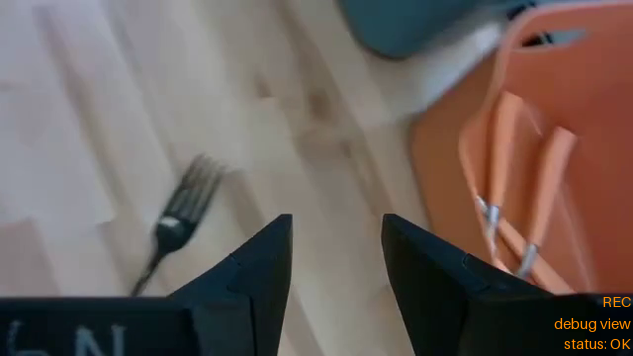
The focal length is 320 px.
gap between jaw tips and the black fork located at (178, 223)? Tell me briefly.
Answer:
The distance separating the black fork located at (178, 223) from the fingertips is 15.1cm.
